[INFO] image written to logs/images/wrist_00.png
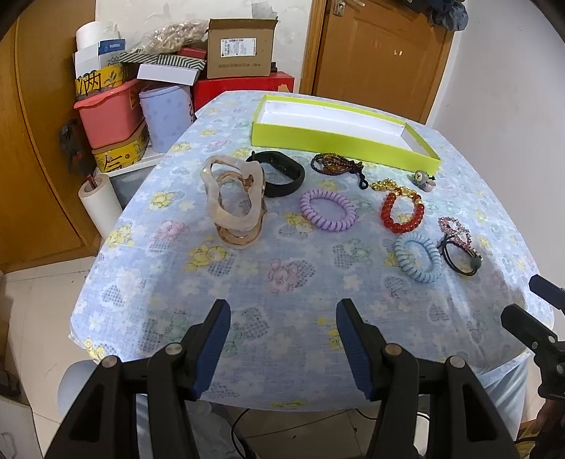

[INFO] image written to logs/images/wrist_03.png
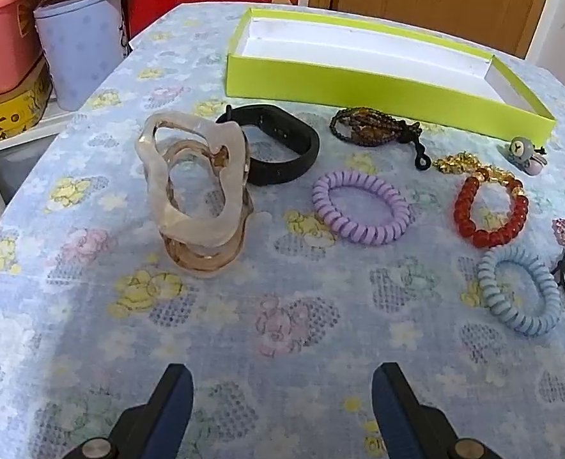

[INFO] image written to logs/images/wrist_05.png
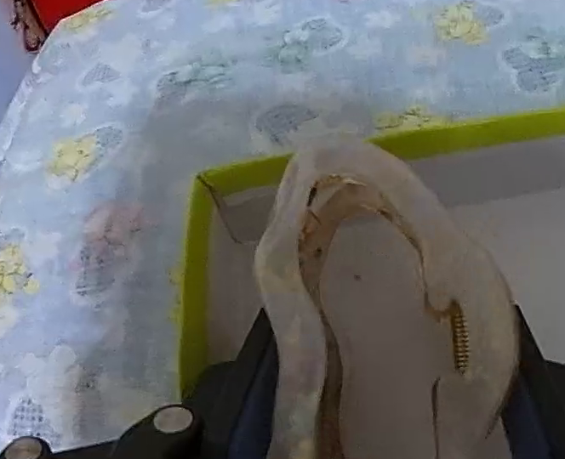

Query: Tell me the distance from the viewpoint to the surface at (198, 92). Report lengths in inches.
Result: The surface at (198, 92) sits 8.1 in from the camera.
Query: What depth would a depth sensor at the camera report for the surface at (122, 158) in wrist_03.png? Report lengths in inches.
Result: The surface at (122, 158) in wrist_03.png lies at roughly 8.6 in from the camera.
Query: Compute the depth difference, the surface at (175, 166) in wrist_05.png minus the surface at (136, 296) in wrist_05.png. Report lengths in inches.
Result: From the viewpoint, the surface at (175, 166) in wrist_05.png is farther than the surface at (136, 296) in wrist_05.png by approximately 1.0 in.
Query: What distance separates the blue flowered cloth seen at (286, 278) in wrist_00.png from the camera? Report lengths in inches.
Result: In camera coordinates, the blue flowered cloth seen at (286, 278) in wrist_00.png has a depth of 6.3 in.
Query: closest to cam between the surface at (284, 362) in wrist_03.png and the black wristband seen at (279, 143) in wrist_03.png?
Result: Looking at the surface at (284, 362) in wrist_03.png and the black wristband seen at (279, 143) in wrist_03.png, the camera sits closer to the surface at (284, 362) in wrist_03.png.
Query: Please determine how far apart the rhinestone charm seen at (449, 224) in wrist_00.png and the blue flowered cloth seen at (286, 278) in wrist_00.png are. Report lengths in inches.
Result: The distance separating the rhinestone charm seen at (449, 224) in wrist_00.png and the blue flowered cloth seen at (286, 278) in wrist_00.png is roughly 8.5 in.
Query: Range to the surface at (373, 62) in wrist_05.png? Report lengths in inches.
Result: By my estimate, the surface at (373, 62) in wrist_05.png is 7.7 in from the camera.
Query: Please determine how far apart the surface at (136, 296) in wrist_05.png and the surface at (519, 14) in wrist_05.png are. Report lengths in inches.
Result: The straight-line distance between the surface at (136, 296) in wrist_05.png and the surface at (519, 14) in wrist_05.png is 7.5 in.
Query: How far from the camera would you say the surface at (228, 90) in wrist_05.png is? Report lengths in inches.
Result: The surface at (228, 90) in wrist_05.png has a depth from the camera of 8.0 in.
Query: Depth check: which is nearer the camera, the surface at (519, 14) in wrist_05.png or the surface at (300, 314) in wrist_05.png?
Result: Looking at the surface at (519, 14) in wrist_05.png and the surface at (300, 314) in wrist_05.png, what sits nearer the lens is the surface at (300, 314) in wrist_05.png.
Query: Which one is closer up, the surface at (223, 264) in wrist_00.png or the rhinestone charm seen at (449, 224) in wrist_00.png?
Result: Comparing the surface at (223, 264) in wrist_00.png and the rhinestone charm seen at (449, 224) in wrist_00.png, the smaller distance from the camera belongs to the surface at (223, 264) in wrist_00.png.
